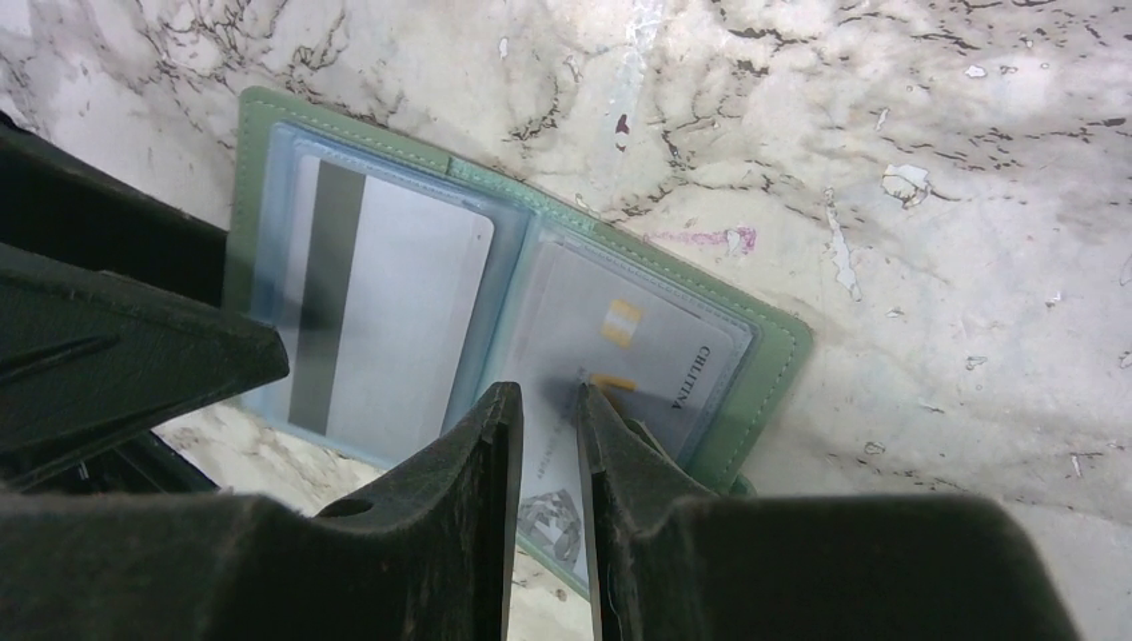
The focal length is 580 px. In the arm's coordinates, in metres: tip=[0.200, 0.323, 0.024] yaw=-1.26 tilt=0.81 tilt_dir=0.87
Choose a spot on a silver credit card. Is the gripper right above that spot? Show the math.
Silver credit card: pixel (641, 353)
Going straight down, the gripper lands at: (563, 389)
Offset right in the image ≈ 0.022 m
Offset up in the image ≈ 0.012 m
Image right, in the arm's axes = (cos(yaw), sin(yaw)) = (cos(-1.26), sin(-1.26)) = (0.306, -0.952)
Image up, in the arm's axes = (-sin(yaw), cos(yaw)) = (0.952, 0.306)
Move = offset right × image right + offset up × image up = 0.022 × (0.306, -0.952) + 0.012 × (0.952, 0.306) = (0.018, -0.017) m
New position = tip + move = (0.200, 0.323) + (0.018, -0.017) = (0.218, 0.306) m
Distance to move = √(0.018² + (-0.017)²) = 0.025 m
Lined up (within 0.02 m)? 0.025 ≥ 0.02, so no
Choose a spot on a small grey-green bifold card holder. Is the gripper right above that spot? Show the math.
Small grey-green bifold card holder: pixel (760, 361)
Going straight down, the gripper lands at: (563, 389)
Offset right in the image ≈ 0.049 m
Offset up in the image ≈ 0.013 m
Image right, in the arm's axes = (cos(yaw), sin(yaw)) = (cos(-1.26), sin(-1.26)) = (0.306, -0.952)
Image up, in the arm's axes = (-sin(yaw), cos(yaw)) = (0.952, 0.306)
Move = offset right × image right + offset up × image up = 0.049 × (0.306, -0.952) + 0.013 × (0.952, 0.306) = (0.027, -0.043) m
New position = tip + move = (0.200, 0.323) + (0.027, -0.043) = (0.227, 0.280) m
Distance to move = √(0.027² + (-0.043)²) = 0.051 m
Lined up (within 0.02 m)? 0.051 ≥ 0.02, so no
